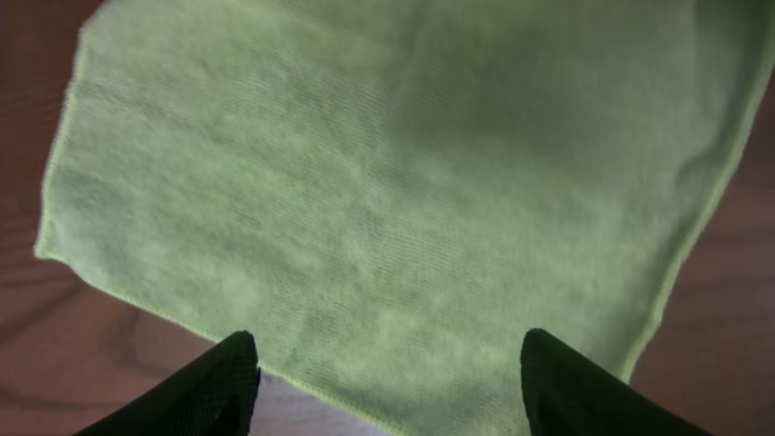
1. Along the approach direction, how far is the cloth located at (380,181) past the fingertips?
Estimated 0.104 metres.
